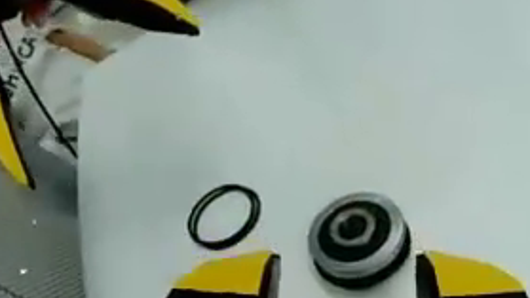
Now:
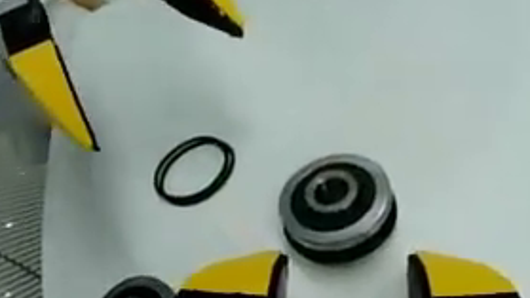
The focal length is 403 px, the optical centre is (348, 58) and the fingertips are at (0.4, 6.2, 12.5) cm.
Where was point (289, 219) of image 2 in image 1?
[318, 253]
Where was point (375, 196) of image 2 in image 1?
[390, 228]
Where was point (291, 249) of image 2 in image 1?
[320, 280]
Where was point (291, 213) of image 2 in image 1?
[319, 248]
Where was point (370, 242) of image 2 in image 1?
[388, 268]
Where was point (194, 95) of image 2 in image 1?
[212, 143]
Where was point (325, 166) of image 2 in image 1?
[345, 205]
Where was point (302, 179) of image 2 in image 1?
[326, 218]
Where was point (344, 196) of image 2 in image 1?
[364, 231]
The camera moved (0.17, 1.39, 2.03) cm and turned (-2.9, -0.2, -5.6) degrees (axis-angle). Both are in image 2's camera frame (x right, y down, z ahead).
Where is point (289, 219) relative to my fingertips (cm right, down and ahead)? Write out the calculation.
Same point in image 1: (318, 253)
Lens distortion: too large to triangulate
Depth by eye ≈ 13.5 cm
Right of the camera ≈ -2.1 cm
Down from the camera ≈ 5.8 cm
From the fingertips = (right, down, depth) − fingertips = (-2.1, 5.8, 13.5) − (0.4, 6.2, 12.5) = (-2.5, -0.4, 1.0) cm
Would the fingertips close on that exact spot? maybe
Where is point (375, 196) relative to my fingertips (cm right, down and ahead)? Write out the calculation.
Same point in image 1: (390, 228)
Lens distortion: too large to triangulate
Depth by eye ≈ 13.6 cm
Right of the camera ≈ 0.9 cm
Down from the camera ≈ 4.9 cm
From the fingertips = (right, down, depth) − fingertips = (0.9, 4.9, 13.6) − (0.4, 6.2, 12.5) = (0.5, -1.3, 1.1) cm
Would the fingertips close on that exact spot? maybe
